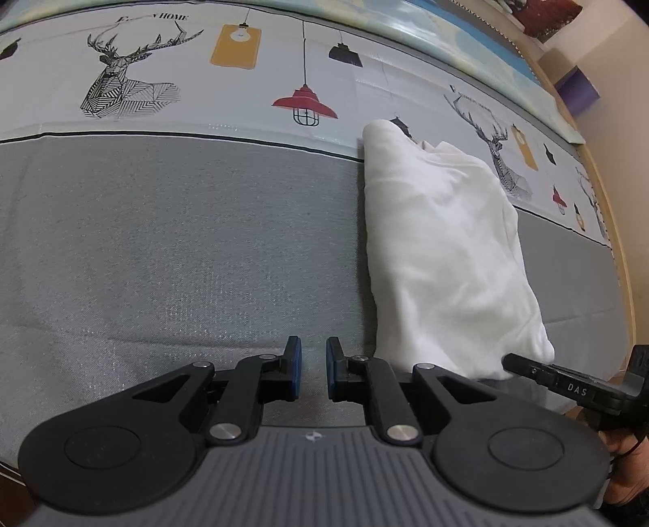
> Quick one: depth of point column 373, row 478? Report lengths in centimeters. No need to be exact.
roughly 5 cm
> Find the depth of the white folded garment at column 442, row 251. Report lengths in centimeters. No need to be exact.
roughly 24 cm
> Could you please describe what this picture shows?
A black gripper is held over a grey table covering with a border of printed deer and hanging lamps, where a folded white cloth item lies near a second gripper held by a hand on the right.
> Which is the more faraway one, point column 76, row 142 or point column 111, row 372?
point column 76, row 142
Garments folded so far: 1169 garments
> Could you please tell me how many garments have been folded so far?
1169 garments
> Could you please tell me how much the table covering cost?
I'm afraid the photo can't tell me what the table covering cost.
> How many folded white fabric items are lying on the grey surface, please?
There is one folded white fabric item.
